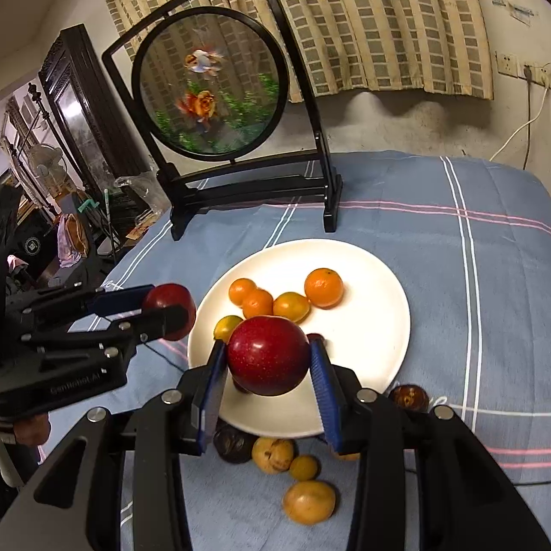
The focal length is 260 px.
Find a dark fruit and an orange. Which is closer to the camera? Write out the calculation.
Dark fruit: at (268, 351), depth ≈ 10.3 cm
Orange: at (324, 288), depth ≈ 29.0 cm
Compare the depths: 10.3 < 29.0
Closer to the camera: dark fruit
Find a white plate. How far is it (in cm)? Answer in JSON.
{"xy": [365, 331], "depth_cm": 27.1}
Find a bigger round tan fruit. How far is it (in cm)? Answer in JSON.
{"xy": [308, 503], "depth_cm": 15.6}
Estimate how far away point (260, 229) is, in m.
0.47
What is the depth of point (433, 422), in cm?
6.0
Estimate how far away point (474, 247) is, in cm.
27.7
